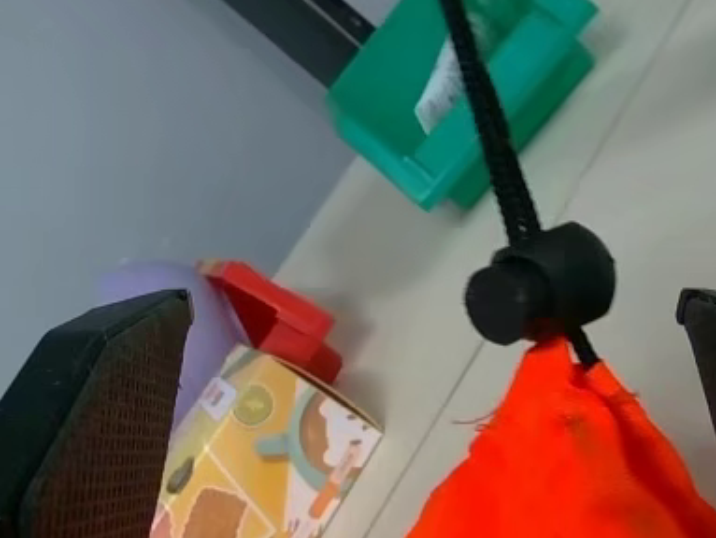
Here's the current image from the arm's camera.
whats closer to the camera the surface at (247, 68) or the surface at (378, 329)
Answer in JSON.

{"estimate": "surface at (378, 329)"}

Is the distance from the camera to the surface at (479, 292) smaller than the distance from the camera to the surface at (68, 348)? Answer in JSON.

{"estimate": false}

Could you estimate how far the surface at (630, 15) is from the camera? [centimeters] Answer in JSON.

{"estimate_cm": 36.0}

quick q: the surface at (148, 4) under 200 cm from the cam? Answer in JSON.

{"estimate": true}

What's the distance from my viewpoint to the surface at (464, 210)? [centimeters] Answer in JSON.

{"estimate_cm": 38.1}

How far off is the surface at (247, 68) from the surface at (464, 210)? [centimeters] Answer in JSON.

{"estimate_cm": 62.3}

